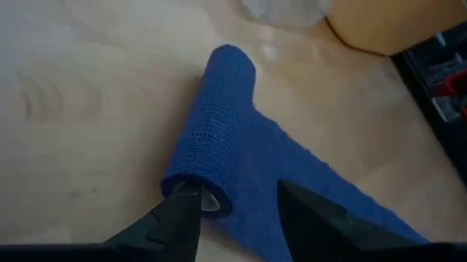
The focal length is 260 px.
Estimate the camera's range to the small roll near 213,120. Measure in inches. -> About 5 inches from the camera.
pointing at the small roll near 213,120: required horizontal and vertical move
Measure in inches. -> Move 0 inches to the left and 1 inch up to align with the small roll near 213,120.
